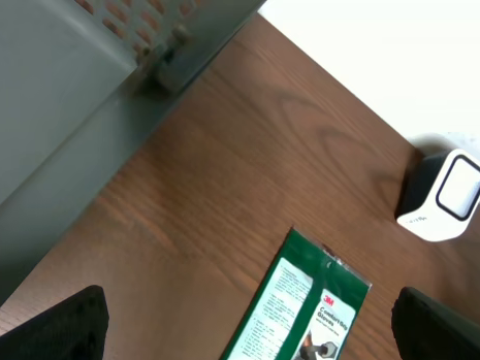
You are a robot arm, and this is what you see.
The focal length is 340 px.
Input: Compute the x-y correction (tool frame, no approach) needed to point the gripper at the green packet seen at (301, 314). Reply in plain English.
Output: Jog 6.1 cm right and 24.5 cm down.
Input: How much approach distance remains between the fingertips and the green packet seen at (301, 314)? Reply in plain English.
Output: 22.6 cm from the fingertips.
